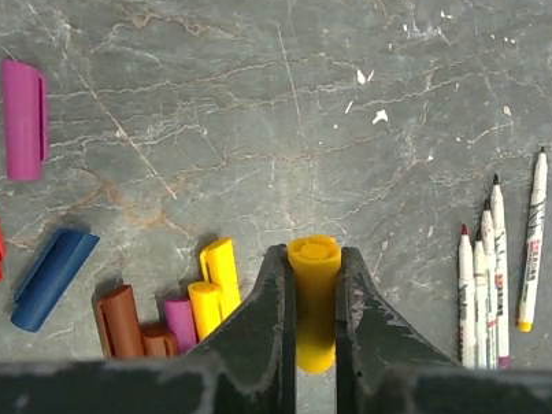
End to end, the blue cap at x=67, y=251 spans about 4 centimetres.
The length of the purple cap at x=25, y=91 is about 4 centimetres.
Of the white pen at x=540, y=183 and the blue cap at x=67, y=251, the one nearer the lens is the blue cap.
